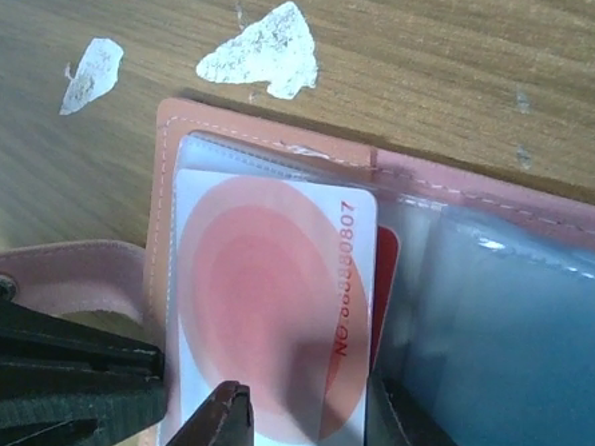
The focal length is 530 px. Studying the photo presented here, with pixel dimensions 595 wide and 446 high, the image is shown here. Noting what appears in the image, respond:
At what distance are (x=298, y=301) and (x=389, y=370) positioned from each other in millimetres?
21

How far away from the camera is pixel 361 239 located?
0.087 meters

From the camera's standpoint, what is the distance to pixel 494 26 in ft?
0.257

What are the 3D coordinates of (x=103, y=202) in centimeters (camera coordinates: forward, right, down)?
(15.3, -5.7, -0.6)

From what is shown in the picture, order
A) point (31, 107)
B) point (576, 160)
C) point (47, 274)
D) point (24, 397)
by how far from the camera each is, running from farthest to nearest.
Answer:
point (31, 107) → point (47, 274) → point (24, 397) → point (576, 160)

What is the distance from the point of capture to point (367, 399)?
0.093 meters

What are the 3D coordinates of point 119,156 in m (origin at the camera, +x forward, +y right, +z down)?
(0.145, -0.049, -0.018)

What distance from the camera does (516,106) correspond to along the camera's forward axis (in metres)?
0.078

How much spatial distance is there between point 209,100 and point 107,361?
68 millimetres

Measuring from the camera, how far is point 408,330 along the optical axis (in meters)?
0.089

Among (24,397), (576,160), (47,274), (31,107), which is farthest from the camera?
(31,107)

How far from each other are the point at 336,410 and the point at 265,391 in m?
0.018

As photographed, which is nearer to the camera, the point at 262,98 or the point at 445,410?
the point at 445,410

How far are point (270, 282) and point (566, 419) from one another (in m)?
0.055

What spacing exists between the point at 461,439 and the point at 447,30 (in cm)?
6.7

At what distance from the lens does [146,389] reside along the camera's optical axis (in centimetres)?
12.4

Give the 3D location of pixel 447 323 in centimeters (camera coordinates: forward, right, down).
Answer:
(8.4, 2.4, 1.6)

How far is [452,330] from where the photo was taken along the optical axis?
0.083m

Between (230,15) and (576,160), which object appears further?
(230,15)

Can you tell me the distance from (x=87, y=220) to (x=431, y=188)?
0.113 m

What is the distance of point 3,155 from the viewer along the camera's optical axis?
0.632 ft

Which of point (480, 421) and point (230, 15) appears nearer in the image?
point (480, 421)

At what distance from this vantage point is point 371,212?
86 mm
